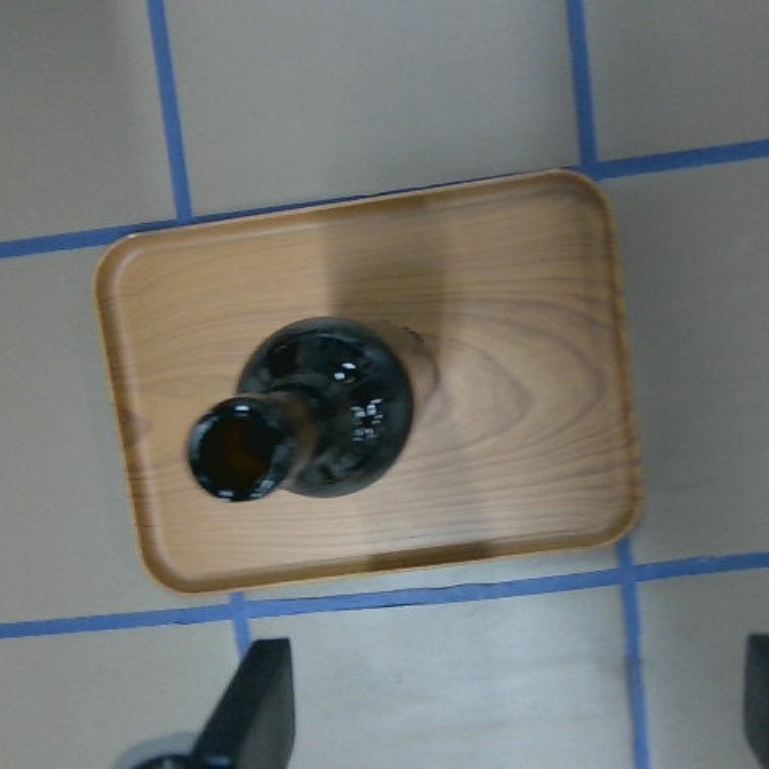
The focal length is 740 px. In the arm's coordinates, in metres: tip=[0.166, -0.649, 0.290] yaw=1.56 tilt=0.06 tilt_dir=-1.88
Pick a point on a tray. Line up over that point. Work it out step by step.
Tray: at (518, 463)
Spot straight below the gripper: (506, 439)
Offset right in the image ≈ 0.007 m
Offset up in the image ≈ -0.015 m
Image right, in the arm's axes = (cos(yaw), sin(yaw)) = (cos(1.56), sin(1.56)) = (0.011, 1.000)
Image up, in the arm's axes = (-sin(yaw), cos(yaw)) = (-1.000, 0.011)
Move = offset right * image right + offset up * image up = 0.007 * (0.011, 1.000) + (-0.015) * (-1.000, 0.011) = (0.015, 0.007) m
New position = tip + move = (0.166, -0.649) + (0.015, 0.007) = (0.181, -0.642) m
Distance to move = sqrt(0.015^2 + 0.007^2) = 0.017 m
Lined up before moving (within 0.02 m)? 0.017 < 0.02, so yes
